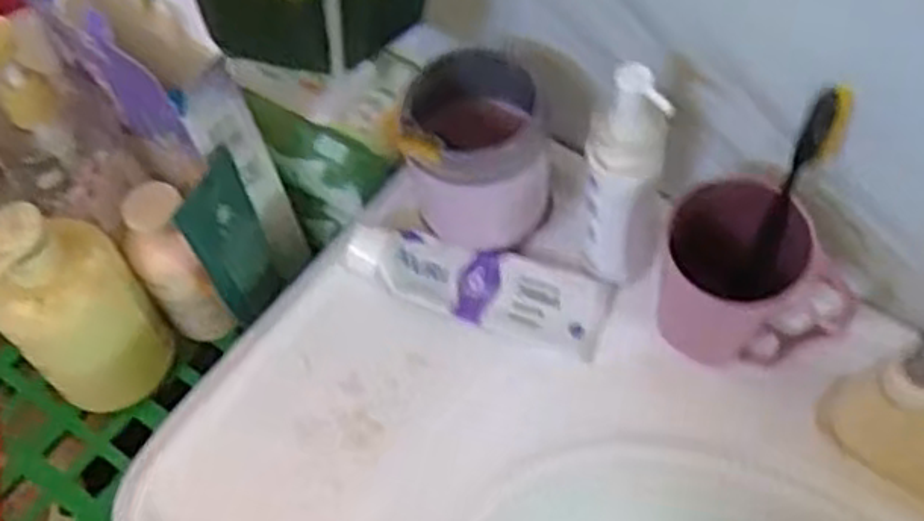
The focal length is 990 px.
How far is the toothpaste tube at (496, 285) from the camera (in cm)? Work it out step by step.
Edges: (346, 246), (604, 323)
Physical span ~ 16.9 cm
Span in pixels = sqrt((604 - 346)**2 + (323 - 246)**2) = 269 px
Distance = focal length * physical span / span in pixels = 990 * 16.9 / 269 = 62.2 cm
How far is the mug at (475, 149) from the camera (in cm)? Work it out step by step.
Edges: (474, 48), (475, 250)
Physical span ~ 12.2 cm
Span in pixels = sqrt((475 - 474)**2 + (250 - 48)**2) = 202 px
Distance = focal length * physical span / span in pixels = 990 * 12.2 / 202 = 59.8 cm
